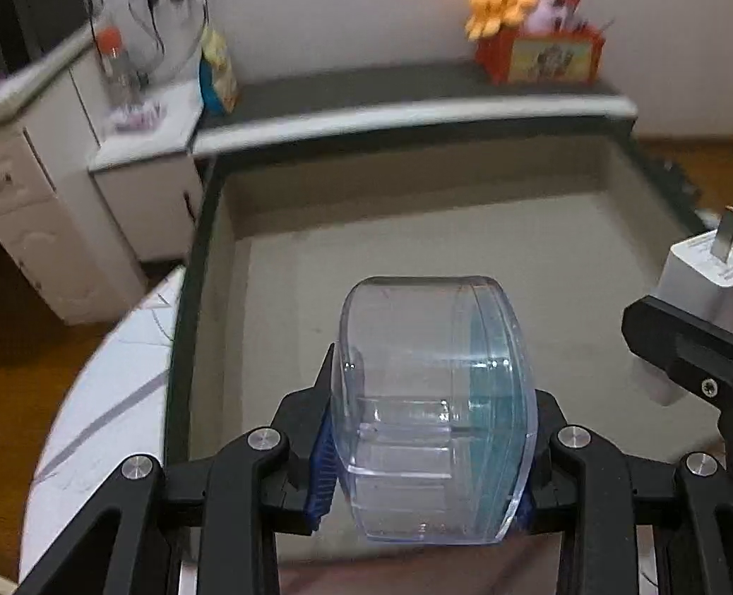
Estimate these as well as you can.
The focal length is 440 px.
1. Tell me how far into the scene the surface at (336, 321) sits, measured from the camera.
23.2 cm.
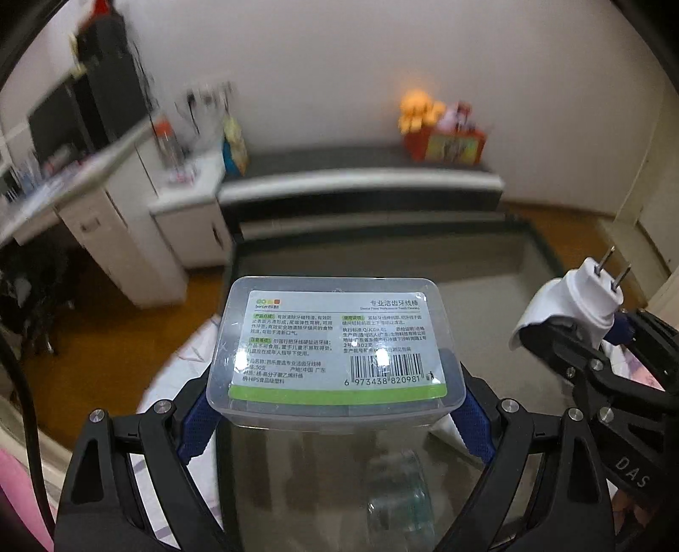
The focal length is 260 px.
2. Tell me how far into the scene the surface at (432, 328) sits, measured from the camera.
8.7 cm.
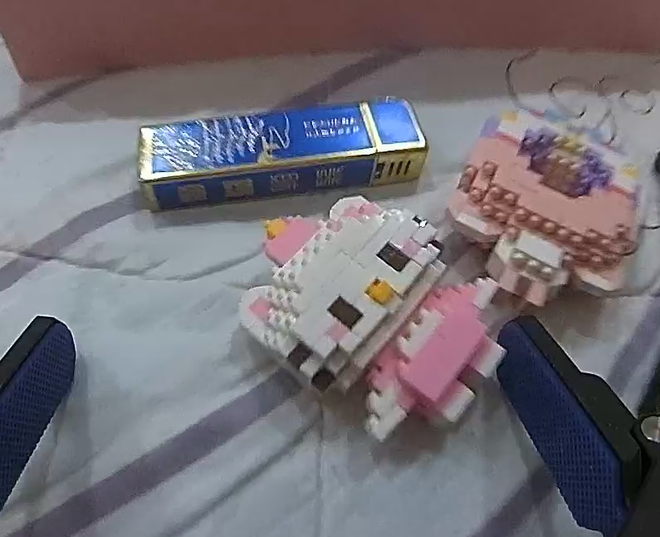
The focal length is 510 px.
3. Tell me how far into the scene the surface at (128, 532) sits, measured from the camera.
9.1 cm.
